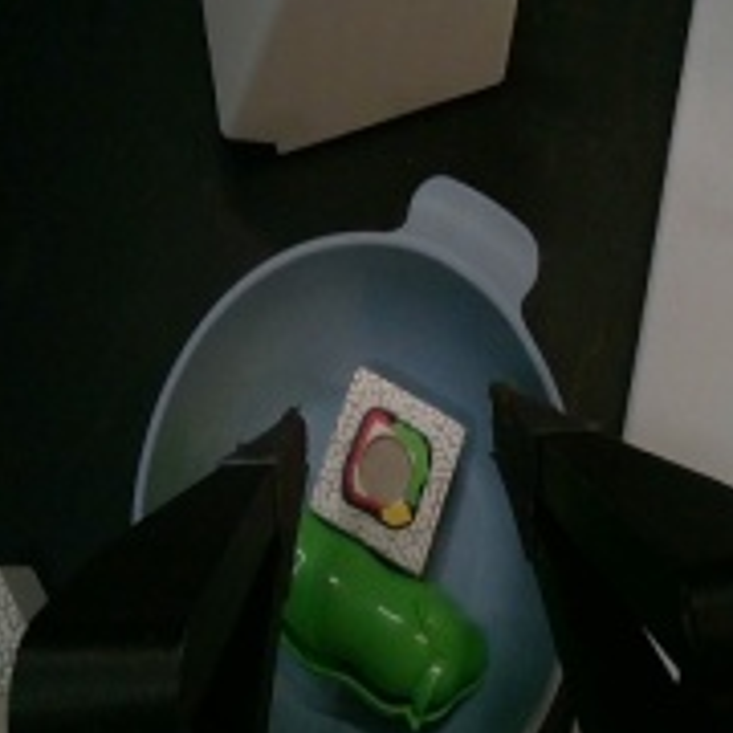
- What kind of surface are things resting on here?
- They are resting on a dark, nearly black surface.
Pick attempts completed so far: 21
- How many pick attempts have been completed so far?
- 21 pick attempts
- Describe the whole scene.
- Two black gripper fingers reach over a blue bowl with a tab handle, which holds a shiny green object and a speckled, box-like item with a red, green and yellow design. A pale, angular object stands beyond the bowl, and a light-coloured flat area runs along the right side.
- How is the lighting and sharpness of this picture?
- Dim and somewhat blurry.
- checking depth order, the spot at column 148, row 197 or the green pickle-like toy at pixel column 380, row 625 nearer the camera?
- the green pickle-like toy at pixel column 380, row 625
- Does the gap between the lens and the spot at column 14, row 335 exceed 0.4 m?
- no
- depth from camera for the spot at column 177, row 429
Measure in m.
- around 0.175 m
